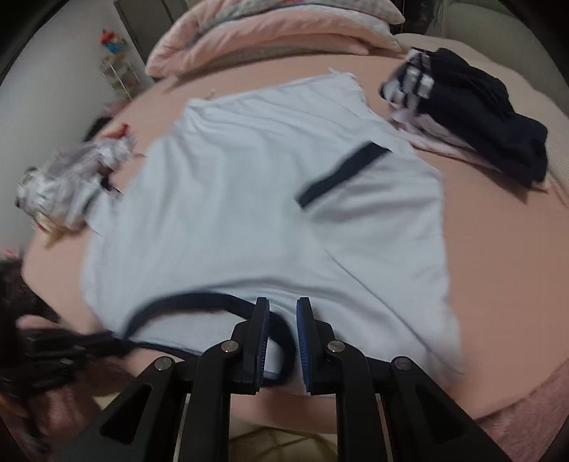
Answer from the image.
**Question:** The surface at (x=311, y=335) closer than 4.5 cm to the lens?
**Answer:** no

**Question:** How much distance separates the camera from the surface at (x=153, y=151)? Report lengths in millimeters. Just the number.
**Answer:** 284

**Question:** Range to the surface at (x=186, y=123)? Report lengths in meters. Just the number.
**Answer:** 0.355

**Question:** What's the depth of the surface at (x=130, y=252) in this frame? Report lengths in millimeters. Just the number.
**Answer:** 207

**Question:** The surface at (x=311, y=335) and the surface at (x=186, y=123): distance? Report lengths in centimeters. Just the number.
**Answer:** 44.1

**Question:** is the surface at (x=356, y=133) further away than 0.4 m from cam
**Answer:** no

